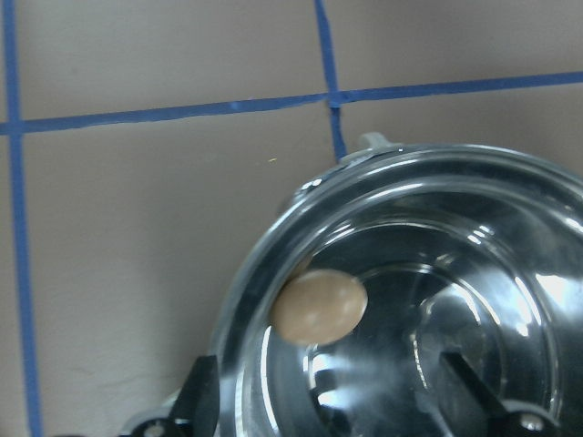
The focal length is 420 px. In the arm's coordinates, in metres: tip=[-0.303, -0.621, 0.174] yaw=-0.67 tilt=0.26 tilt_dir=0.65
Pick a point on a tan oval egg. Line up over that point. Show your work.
Tan oval egg: at (321, 305)
Where the gripper would land: (310, 344)
Offset right in the picture ~ 0.005 m
Offset up in the picture ~ 0.021 m
Picture right, in the arm's axes = (cos(yaw), sin(yaw)) = (cos(-0.67), sin(-0.67)) = (0.784, -0.621)
Picture up, in the arm's axes = (-sin(yaw), cos(yaw)) = (0.621, 0.784)
Move = offset right * picture right + offset up * picture up = 0.005 * (0.784, -0.621) + 0.021 * (0.621, 0.784) = (0.017, 0.013) m
Goal = tip + move = (-0.303, -0.621) + (0.017, 0.013) = (-0.286, -0.608) m
Distance to move = sqrt(0.017**2 + 0.013**2) = 0.021 m
Lined up already (within 0.02 m)? 0.021 >= 0.02, so no
